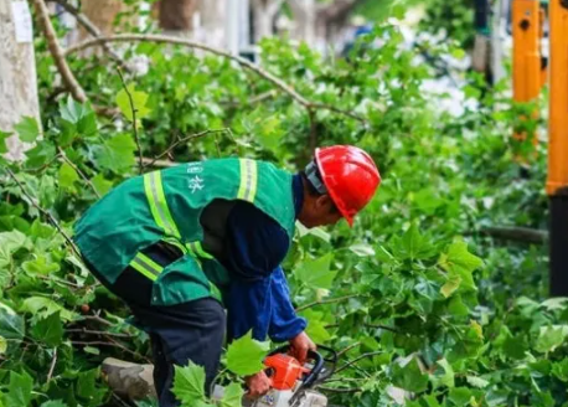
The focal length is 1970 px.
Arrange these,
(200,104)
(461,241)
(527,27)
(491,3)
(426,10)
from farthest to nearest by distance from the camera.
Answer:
1. (426,10)
2. (491,3)
3. (527,27)
4. (200,104)
5. (461,241)

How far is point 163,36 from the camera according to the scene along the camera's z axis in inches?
508

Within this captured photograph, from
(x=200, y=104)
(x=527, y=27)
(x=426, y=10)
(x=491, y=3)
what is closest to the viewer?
(x=200, y=104)

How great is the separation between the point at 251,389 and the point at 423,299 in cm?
131

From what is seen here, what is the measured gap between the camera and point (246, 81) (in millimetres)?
14960

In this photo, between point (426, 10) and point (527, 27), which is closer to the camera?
point (527, 27)

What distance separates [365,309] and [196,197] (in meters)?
2.00

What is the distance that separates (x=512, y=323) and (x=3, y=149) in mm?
2928

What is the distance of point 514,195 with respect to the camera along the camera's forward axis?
14.4 metres

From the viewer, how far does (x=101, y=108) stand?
12999mm

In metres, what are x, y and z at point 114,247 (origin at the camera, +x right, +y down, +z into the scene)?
(-0.62, 0.16, 7.13)

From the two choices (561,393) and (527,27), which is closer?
(561,393)

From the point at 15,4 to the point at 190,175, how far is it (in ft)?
13.3

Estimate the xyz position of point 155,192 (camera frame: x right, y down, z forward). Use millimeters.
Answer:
(-469, -39, 7175)

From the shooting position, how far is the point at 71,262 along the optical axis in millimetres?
8572

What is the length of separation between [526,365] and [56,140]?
252cm

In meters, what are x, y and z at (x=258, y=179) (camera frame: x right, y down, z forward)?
(-0.09, -0.09, 7.11)

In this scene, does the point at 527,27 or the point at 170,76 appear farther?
the point at 527,27

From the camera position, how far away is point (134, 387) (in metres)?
8.36

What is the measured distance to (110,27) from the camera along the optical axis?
15.6m

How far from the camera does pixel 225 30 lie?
2782 centimetres

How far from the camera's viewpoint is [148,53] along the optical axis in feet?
44.6

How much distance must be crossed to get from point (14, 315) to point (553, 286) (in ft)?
15.0
